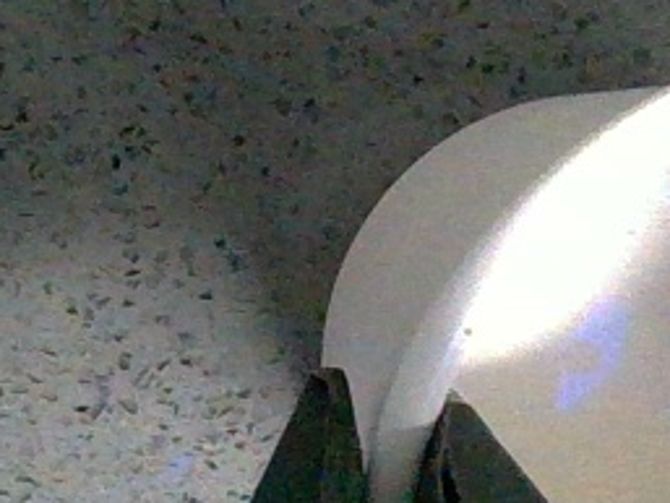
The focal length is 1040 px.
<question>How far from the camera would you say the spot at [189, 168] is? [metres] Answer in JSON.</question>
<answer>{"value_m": 0.170}</answer>
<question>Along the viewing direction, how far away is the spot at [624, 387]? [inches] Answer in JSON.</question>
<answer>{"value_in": 7.1}</answer>
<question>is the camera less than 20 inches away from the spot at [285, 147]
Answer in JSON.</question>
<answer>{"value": true}</answer>
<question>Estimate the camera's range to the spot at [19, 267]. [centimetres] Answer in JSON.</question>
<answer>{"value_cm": 16.8}</answer>
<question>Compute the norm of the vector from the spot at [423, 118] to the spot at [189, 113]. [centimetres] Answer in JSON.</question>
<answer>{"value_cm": 3.9}</answer>
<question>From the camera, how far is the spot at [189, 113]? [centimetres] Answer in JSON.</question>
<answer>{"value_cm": 16.9}</answer>
